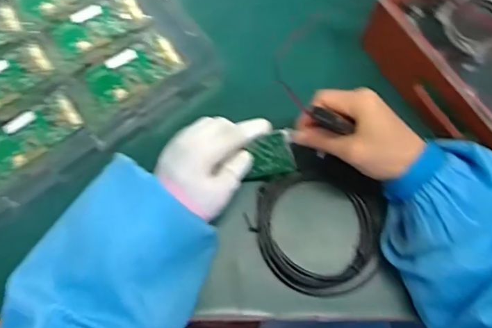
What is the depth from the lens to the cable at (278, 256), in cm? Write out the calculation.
Opposite edges: (244, 217), (379, 217)
Physical size across the line of sight ≈ 13.0 cm
Apparent size = 379 - 244 = 135 px
Focal length ≈ 490 px
Depth = focal length × physical size / apparent size = 490 × 13.0 / 135 = 47.2 cm
